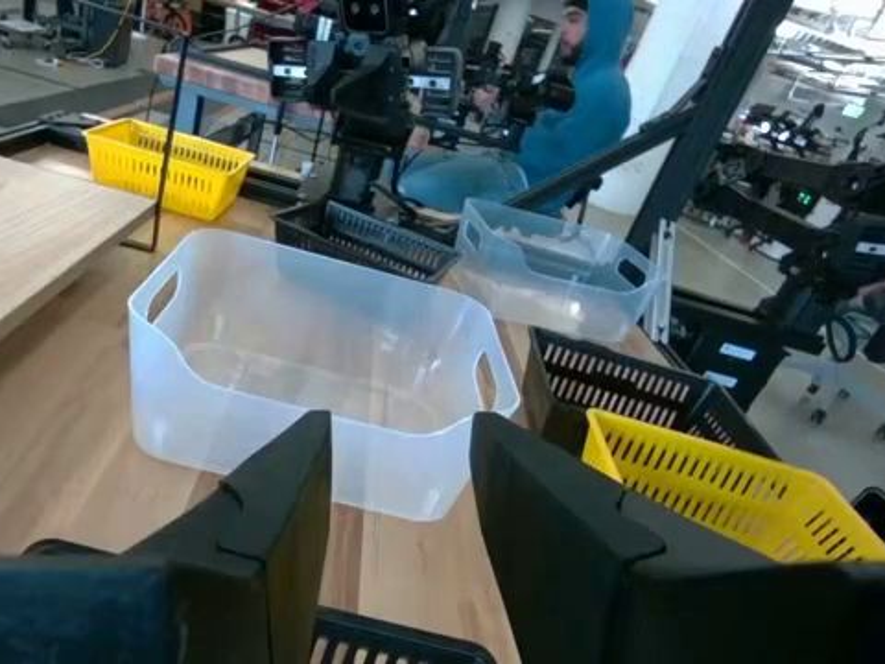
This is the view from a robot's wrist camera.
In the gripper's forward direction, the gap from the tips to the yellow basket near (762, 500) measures 20.6 cm.
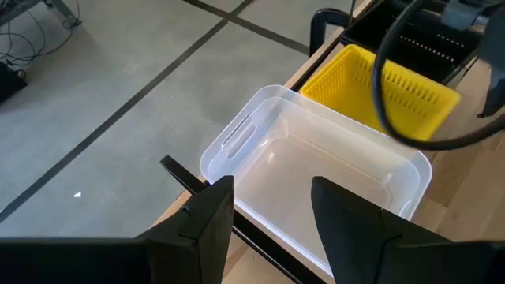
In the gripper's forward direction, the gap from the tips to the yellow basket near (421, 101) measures 25.2 cm.
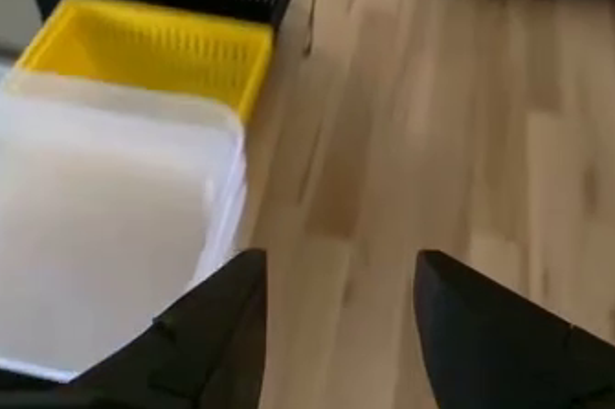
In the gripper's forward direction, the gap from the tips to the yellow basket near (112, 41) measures 36.0 cm.
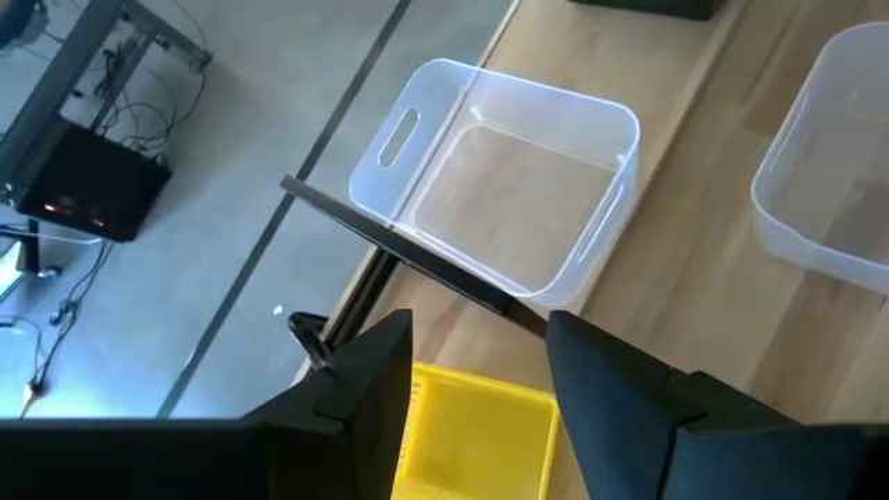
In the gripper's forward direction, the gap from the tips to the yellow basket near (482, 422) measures 22.5 cm.
